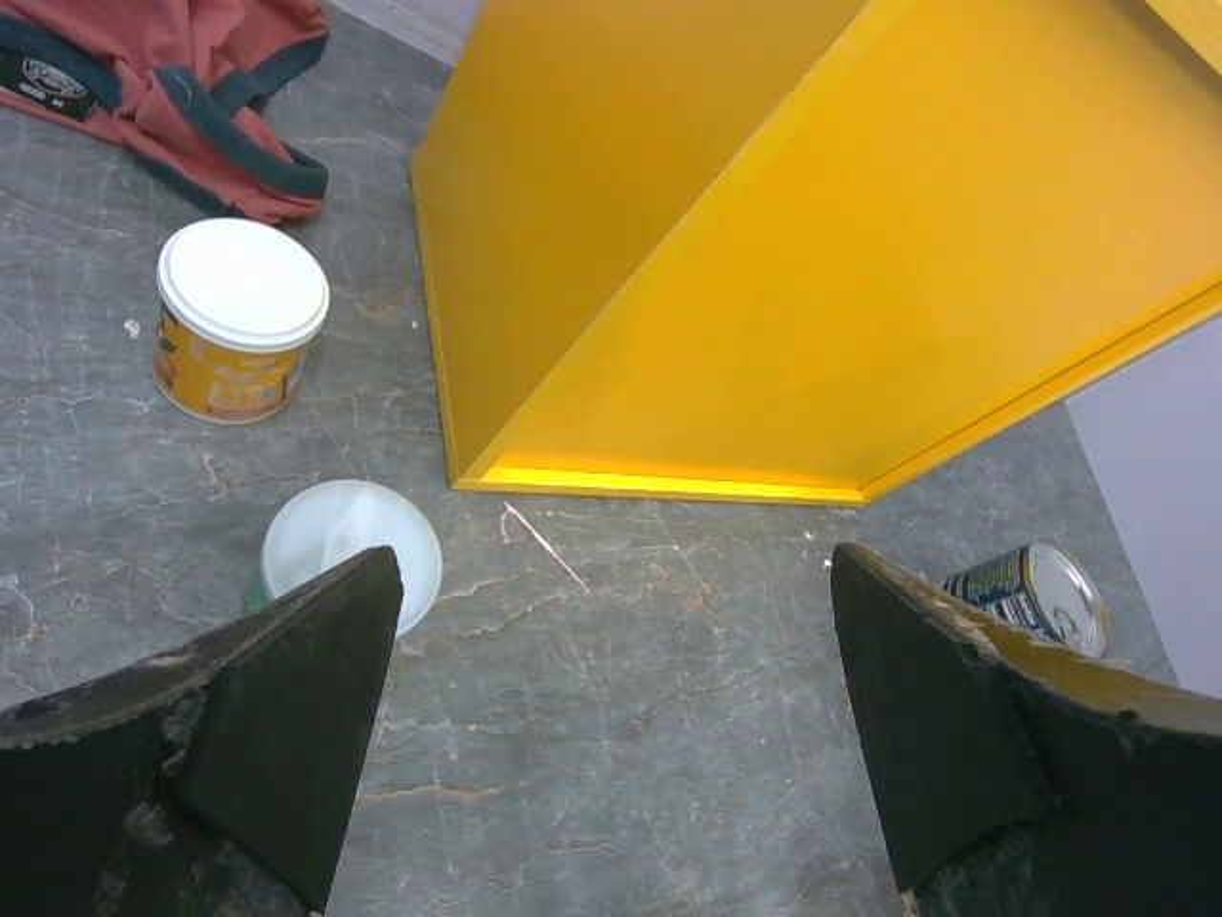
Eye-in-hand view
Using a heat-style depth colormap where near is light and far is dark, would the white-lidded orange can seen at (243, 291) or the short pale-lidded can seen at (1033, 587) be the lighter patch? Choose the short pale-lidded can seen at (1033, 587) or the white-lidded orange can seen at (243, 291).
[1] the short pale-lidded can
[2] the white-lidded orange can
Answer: 2
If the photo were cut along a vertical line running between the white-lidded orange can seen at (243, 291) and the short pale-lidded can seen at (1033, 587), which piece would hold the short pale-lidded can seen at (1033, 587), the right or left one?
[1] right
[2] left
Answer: 1
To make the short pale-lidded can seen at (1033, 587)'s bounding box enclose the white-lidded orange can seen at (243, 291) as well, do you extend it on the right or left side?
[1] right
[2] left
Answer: 2
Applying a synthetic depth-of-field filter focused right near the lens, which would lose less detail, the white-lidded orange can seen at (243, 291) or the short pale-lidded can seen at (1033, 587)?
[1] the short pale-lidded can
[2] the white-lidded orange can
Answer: 2
